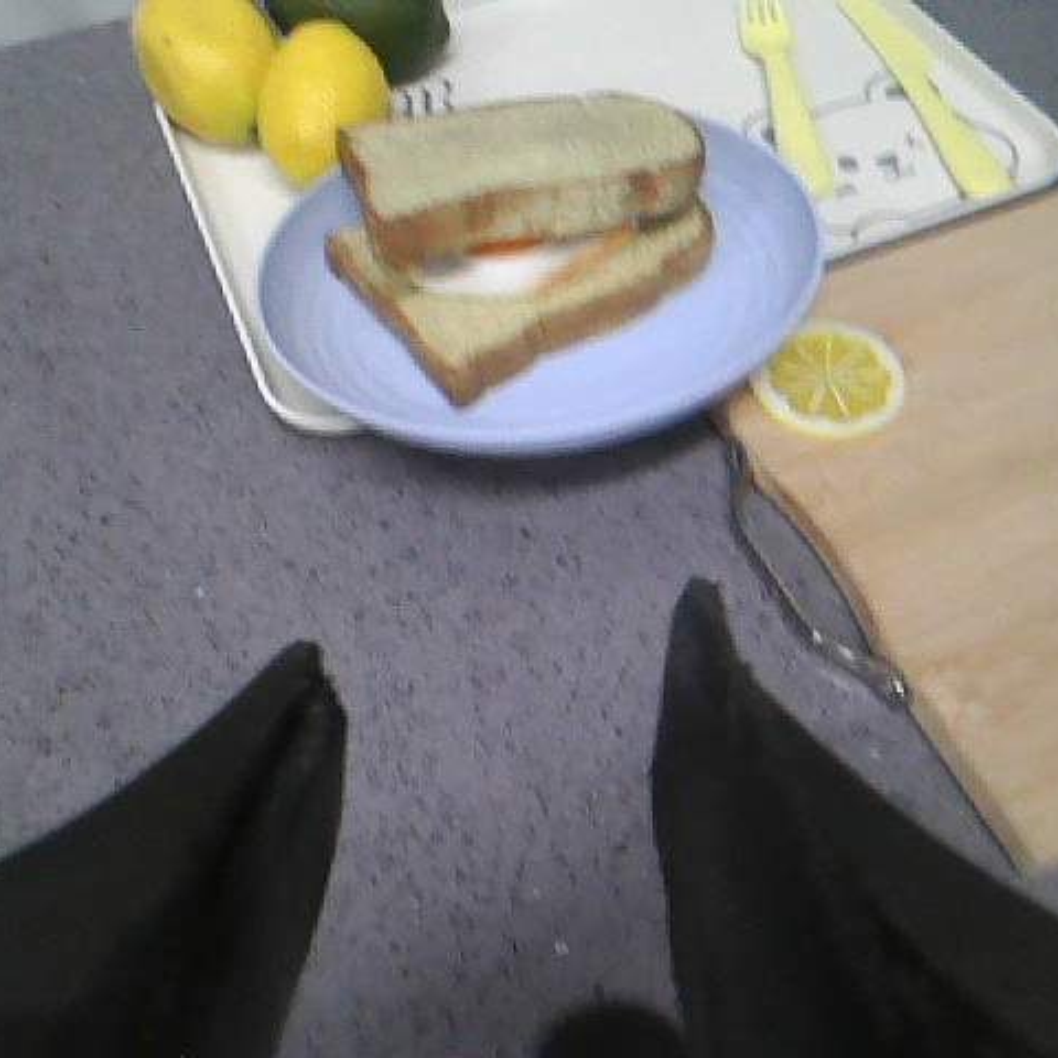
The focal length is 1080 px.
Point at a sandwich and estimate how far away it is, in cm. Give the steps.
Position in the image: (527, 225)
Edge pixels: (338, 274), (711, 221)
Apparent span = sqrt((711 - 338)^2 + (274 - 221)^2) = 377 px
Physical span ≈ 15.5 cm
Distance = focal length * physical span / apparent span = 1080 * 15.5 / 377 = 44.4 cm
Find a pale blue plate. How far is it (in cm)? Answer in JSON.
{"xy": [611, 386], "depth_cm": 40.8}
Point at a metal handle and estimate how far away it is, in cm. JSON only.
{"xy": [865, 666], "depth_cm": 35.5}
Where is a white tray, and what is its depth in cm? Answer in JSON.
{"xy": [664, 49], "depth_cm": 56.8}
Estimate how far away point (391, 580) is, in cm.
39.3
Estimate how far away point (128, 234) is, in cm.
51.0
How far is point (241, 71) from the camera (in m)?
0.504
